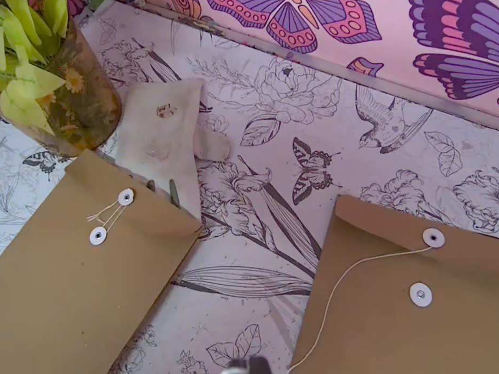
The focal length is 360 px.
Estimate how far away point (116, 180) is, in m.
0.523
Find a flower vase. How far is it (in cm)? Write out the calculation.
Location: (81, 107)
Edge pixels: (46, 148), (100, 63)
Span in pixels = sqrt((100 - 46)^2 + (148 - 63)^2) = 101 px
True span: about 14.3 cm
Depth = focal length * true span / span in pixels = 360 * 14.3 / 101 = 51.0 cm
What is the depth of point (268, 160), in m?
0.522
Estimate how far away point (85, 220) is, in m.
0.506
